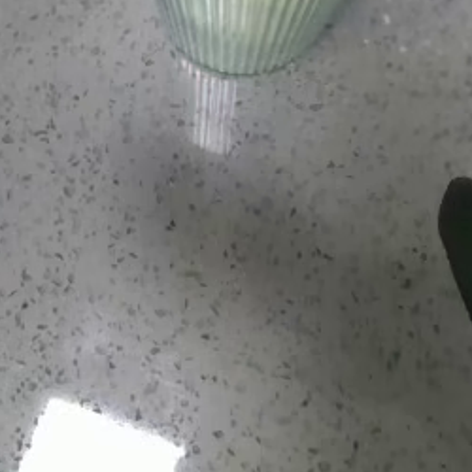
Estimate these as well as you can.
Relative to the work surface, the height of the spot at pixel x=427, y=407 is 0.0 inches.
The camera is 9.5 inches above the work surface.
